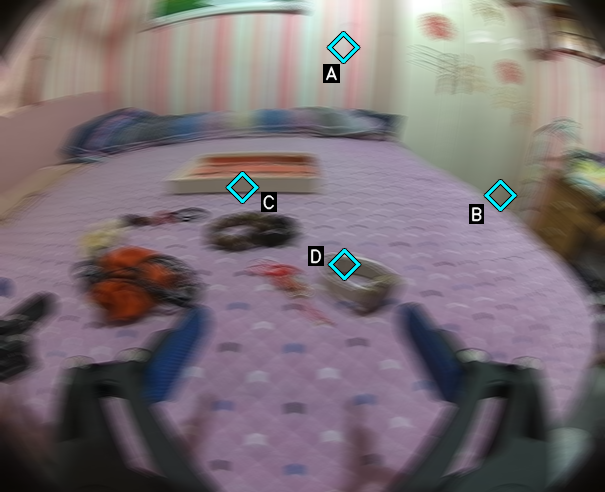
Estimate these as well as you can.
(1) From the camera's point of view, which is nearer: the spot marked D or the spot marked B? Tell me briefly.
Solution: Going with the spot marked D.
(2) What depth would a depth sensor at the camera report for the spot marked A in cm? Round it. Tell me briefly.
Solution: 136 centimetres from the camera.
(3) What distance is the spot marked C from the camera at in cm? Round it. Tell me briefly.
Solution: 46 centimetres.
